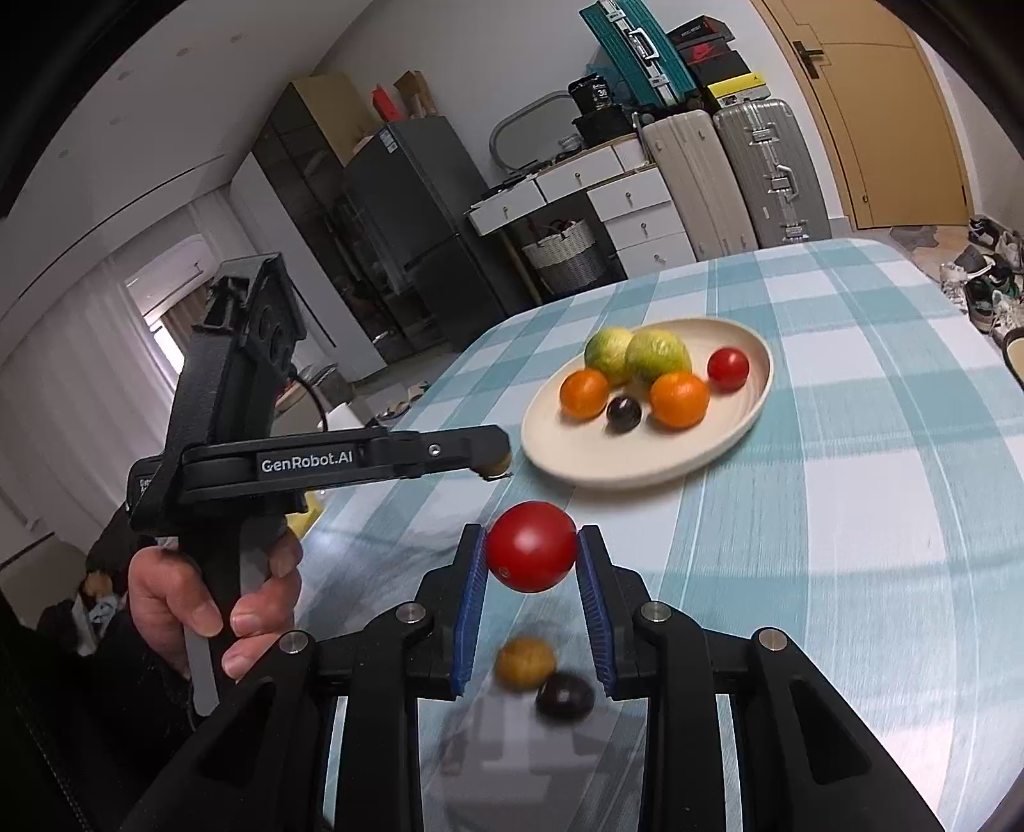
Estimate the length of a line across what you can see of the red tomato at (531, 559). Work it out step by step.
True size ≈ 3.1 cm
Endpoints: (531, 500), (531, 593)
Size in pixels = 593 - 500 = 93 px
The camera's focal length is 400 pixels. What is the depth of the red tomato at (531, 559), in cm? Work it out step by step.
Distance = focal length * true size / size in pixels = 400 * 3.1 / 93 = 13.3 cm
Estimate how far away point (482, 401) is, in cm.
55.0
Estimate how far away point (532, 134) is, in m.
2.10
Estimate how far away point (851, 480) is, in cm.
18.3
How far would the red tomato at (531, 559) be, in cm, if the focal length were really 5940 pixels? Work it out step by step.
Distance = focal length * true size / size in pixels = 5940 * 3.1 / 93 = 198.0 cm
